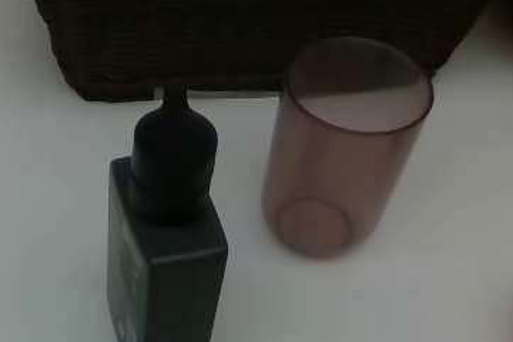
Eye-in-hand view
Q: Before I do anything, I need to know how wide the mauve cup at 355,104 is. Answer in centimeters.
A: 6
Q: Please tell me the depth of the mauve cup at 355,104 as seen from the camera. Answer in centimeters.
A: 41
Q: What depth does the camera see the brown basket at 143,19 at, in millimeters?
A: 466
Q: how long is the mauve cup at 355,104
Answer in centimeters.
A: 11
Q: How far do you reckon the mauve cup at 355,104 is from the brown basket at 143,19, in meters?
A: 0.13
